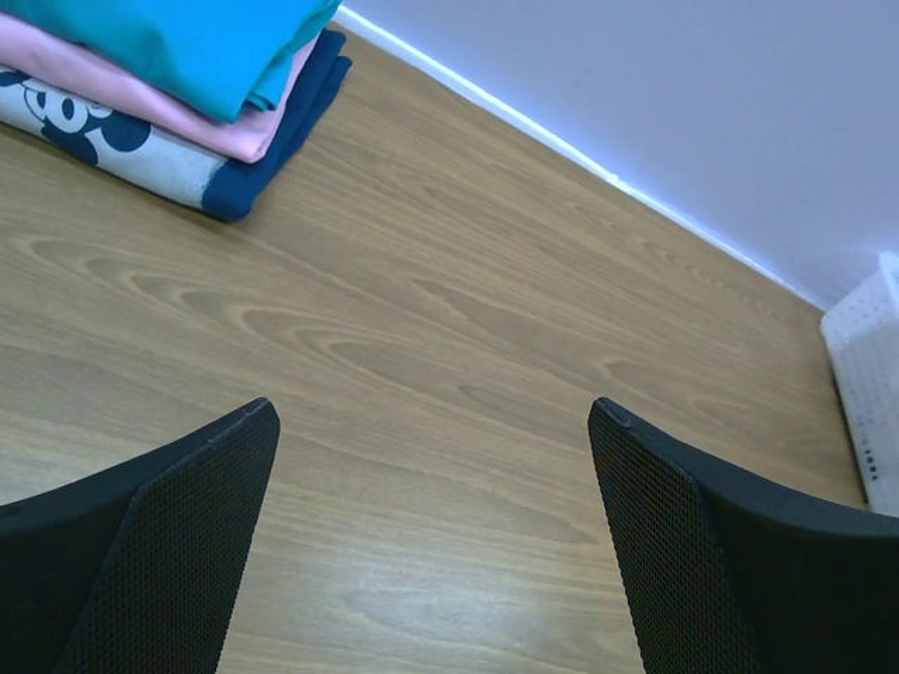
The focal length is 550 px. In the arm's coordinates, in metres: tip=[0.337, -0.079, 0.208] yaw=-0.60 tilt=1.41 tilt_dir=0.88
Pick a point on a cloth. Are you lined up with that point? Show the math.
Cloth: at (219, 55)
Where the gripper would land if lowered vertically: (265, 530)
Offset right in the picture ≈ -0.084 m
Offset up in the picture ≈ 0.229 m
Picture right, in the arm's axes = (cos(yaw), sin(yaw)) = (cos(-0.60), sin(-0.60)) = (0.825, -0.565)
Picture up, in the arm's axes = (-sin(yaw), cos(yaw)) = (0.565, 0.825)
Move = offset right × picture right + offset up × picture up = -0.084 × (0.825, -0.565) + 0.229 × (0.565, 0.825) = (0.060, 0.236) m
Goal = tip + move = (0.337, -0.079) + (0.060, 0.236) = (0.397, 0.157) m
Length of the move = √(0.060² + 0.236²) = 0.244 m
Lined up (within 0.02 m)? 0.244 ≥ 0.02, so no
